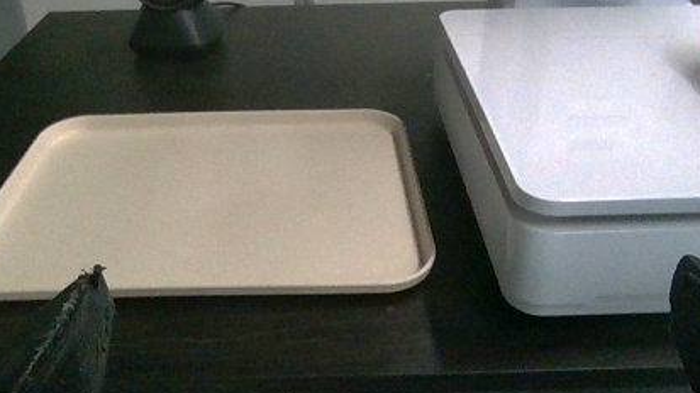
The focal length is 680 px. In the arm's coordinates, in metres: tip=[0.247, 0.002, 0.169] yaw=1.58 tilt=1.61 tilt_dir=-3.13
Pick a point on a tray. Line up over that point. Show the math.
Tray: at (195, 204)
Spot straight below the gripper: below the picture
Gap right in the picture ~ -0.104 m
Gap up in the picture ~ 0.334 m
Picture right, in the arm's axes = (cos(yaw), sin(yaw)) = (cos(1.58), sin(1.58)) = (-0.009, 1.000)
Picture up, in the arm's axes = (-sin(yaw), cos(yaw)) = (-1.000, -0.009)
Move = gap right * picture right + gap up * picture up = -0.104 * (-0.009, 1.000) + 0.334 * (-1.000, -0.009) = (-0.333, -0.107) m
New position = tip + move = (0.247, 0.002) + (-0.333, -0.107) = (-0.086, -0.105) m
Length of the move = sqrt((-0.333)**2 + (-0.107)**2) = 0.350 m
Lined up already (within 0.02 m)? 0.350 >= 0.02, so no
